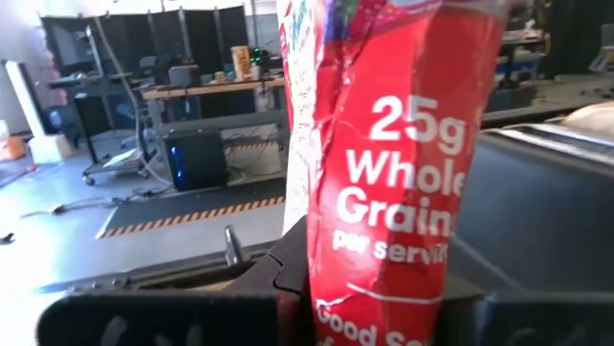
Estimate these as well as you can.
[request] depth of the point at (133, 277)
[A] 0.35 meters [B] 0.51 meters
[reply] A
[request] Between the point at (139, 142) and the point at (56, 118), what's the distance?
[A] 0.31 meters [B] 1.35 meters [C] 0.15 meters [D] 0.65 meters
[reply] B
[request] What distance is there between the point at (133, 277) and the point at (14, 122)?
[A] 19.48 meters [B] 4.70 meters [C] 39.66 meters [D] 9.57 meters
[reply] B
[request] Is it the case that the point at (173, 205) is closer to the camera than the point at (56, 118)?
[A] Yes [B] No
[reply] A
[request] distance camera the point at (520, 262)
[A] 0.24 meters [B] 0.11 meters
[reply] A
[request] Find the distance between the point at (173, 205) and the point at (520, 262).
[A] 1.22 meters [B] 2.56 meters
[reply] B
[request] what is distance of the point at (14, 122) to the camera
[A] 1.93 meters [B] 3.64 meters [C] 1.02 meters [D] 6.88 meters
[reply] B
